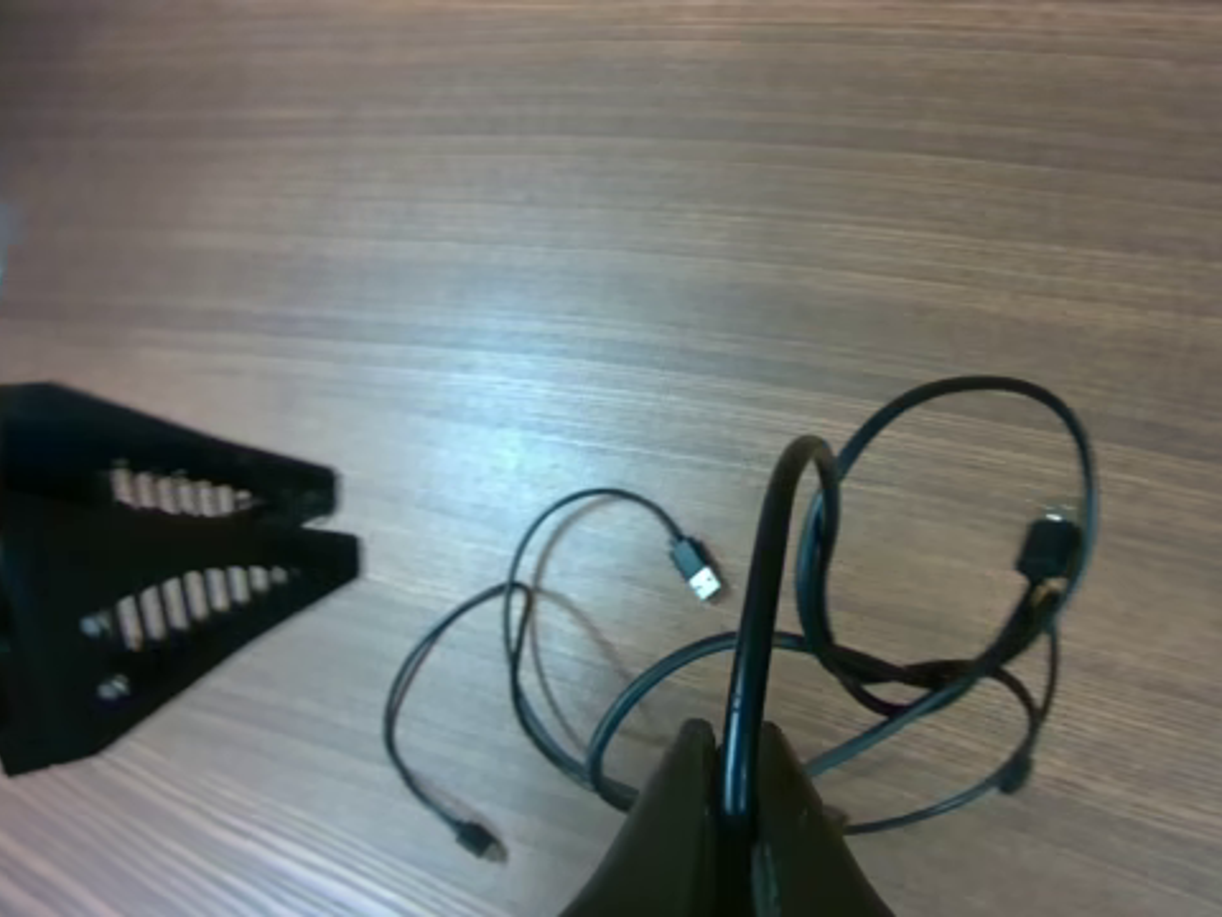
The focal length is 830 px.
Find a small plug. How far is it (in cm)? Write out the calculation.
Position in the image: (693, 561)
Endpoints: (679, 541), (714, 594)
Apparent size = √((714 − 679)² + (594 − 541)²) = 64 px
Actual size ≈ 3.1 cm
Depth = focal length × actual size / apparent size = 830 × 3.1 / 64 = 40.2 cm
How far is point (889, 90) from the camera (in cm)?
43.9
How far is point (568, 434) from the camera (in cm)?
43.9
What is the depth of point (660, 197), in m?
0.461
